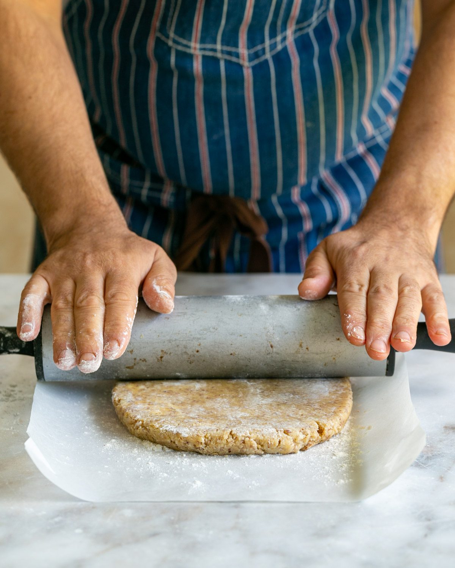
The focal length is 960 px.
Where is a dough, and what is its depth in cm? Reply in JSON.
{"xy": [235, 414], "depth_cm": 72.9}
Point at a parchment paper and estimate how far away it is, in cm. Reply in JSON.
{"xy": [185, 476], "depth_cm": 68.5}
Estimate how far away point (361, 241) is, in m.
0.807
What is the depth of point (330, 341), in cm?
77.6
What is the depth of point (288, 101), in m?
0.982
